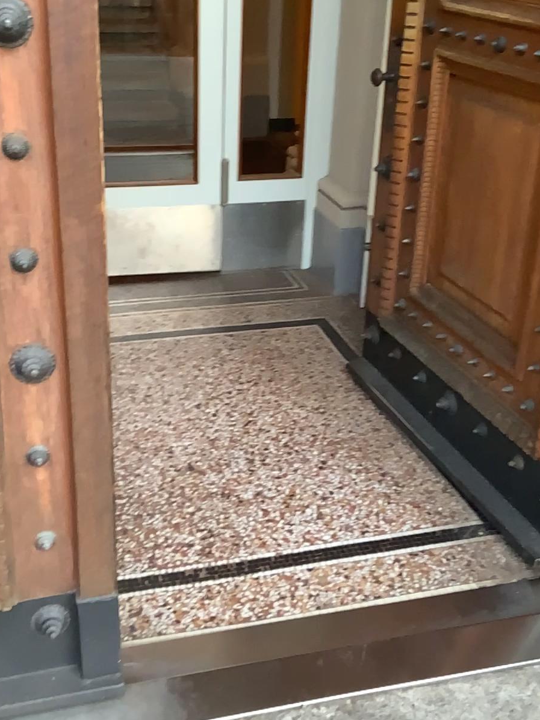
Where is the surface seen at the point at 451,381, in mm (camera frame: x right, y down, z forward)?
(530, 64, 2820)

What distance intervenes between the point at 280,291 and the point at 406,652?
2121mm

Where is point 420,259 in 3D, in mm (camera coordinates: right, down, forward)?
(462, -308, 2965)

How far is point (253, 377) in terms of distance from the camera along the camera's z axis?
3360 millimetres

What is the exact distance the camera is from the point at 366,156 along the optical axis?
3969 millimetres

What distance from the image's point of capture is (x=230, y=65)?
388 cm

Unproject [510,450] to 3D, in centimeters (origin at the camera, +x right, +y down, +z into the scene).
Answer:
(64, 24, 258)

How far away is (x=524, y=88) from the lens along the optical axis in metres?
2.35

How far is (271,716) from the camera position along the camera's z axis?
6.52ft

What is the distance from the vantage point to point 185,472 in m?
2.81

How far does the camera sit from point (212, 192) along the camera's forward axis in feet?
13.1

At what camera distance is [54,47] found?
1424 mm

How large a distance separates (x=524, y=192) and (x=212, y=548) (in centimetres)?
120

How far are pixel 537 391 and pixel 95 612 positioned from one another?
1209 mm

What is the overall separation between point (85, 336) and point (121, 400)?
1524mm

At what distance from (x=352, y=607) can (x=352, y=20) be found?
2525 millimetres

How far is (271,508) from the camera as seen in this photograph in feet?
8.76

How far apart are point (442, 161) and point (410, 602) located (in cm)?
127
